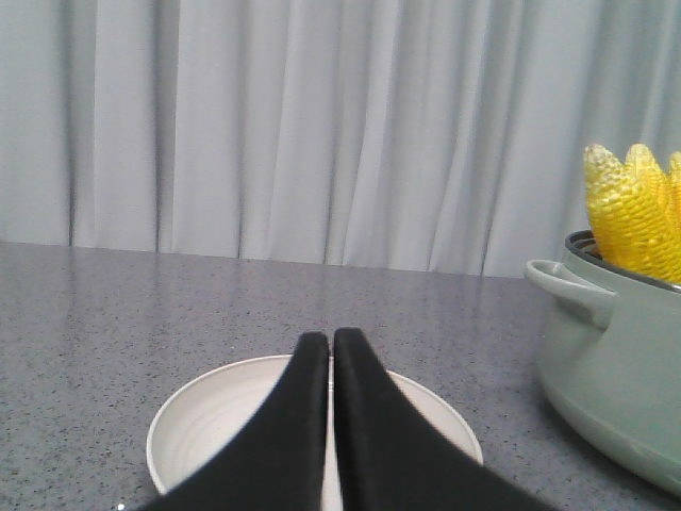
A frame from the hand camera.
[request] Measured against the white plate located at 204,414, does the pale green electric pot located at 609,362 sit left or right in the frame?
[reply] right
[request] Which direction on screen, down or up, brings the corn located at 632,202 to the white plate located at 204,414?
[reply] down
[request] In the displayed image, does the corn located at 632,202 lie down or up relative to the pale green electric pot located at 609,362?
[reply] up
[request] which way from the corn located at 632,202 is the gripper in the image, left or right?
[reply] left
